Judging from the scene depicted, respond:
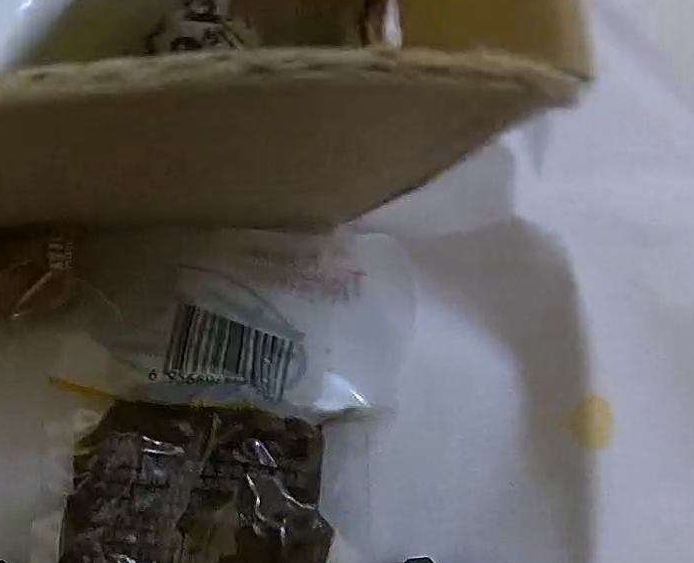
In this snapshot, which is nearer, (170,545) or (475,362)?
(170,545)

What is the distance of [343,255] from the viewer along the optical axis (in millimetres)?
123

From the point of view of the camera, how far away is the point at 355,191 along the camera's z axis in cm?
8.7

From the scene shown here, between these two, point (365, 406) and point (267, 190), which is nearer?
point (267, 190)

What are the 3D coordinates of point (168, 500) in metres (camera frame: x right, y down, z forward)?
(-0.029, 0.036, 0.094)

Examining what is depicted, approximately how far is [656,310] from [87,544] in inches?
4.90

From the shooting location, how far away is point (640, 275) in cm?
12.6

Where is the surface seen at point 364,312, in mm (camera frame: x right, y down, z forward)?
(3, 6, 119)

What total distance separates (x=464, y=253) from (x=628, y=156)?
0.188ft

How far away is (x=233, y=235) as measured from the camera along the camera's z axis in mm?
120

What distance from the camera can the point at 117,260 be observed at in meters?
0.113

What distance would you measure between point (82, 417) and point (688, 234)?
0.143m

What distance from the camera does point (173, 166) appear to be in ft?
0.219

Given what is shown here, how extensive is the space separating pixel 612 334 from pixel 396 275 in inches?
1.84

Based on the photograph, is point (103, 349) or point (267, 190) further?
point (103, 349)

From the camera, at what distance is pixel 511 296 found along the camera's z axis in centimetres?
12.2

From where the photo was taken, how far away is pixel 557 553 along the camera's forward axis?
0.107m

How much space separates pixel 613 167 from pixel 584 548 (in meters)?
0.086

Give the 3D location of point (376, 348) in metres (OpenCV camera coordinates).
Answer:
(0.006, 0.013, 0.117)

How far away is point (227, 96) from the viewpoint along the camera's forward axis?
0.148 feet

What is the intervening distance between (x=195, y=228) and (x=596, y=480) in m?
0.093
